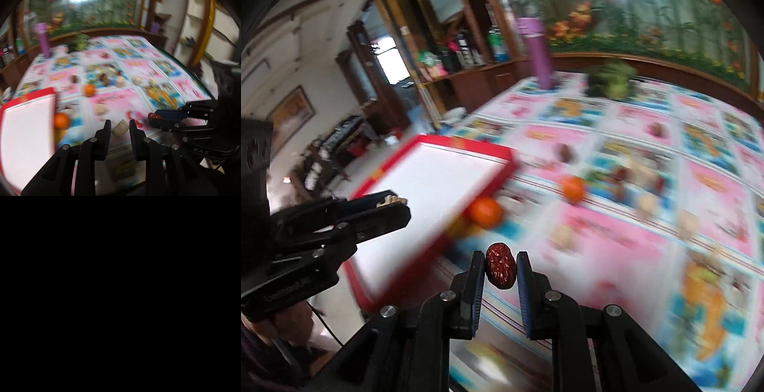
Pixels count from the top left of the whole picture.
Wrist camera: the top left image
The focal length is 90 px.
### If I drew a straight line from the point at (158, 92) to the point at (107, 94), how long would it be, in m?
Approximately 0.142 m.

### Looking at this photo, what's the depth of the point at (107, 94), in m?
Approximately 0.229 m.

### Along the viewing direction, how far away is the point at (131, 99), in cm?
The camera is 22.6 cm from the point at (131, 99).

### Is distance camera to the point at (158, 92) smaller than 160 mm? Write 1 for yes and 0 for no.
0

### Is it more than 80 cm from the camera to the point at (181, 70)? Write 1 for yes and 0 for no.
0

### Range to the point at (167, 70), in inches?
Around 13.5 in.

